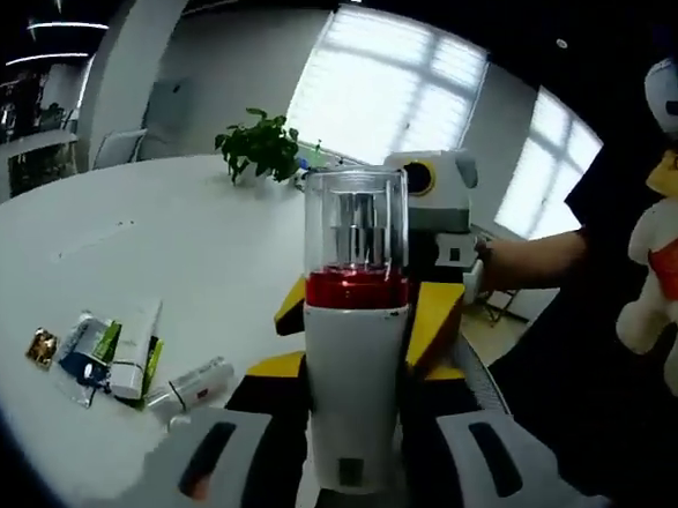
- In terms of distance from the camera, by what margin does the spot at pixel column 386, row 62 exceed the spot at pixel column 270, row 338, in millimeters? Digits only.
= 1538
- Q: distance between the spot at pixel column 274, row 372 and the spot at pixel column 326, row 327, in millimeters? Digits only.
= 29
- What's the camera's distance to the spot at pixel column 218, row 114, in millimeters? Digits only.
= 2272
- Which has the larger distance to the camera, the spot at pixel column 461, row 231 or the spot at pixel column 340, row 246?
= spot at pixel column 461, row 231
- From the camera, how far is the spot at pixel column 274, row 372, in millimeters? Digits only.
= 88
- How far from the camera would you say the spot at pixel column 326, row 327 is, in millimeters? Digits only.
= 90
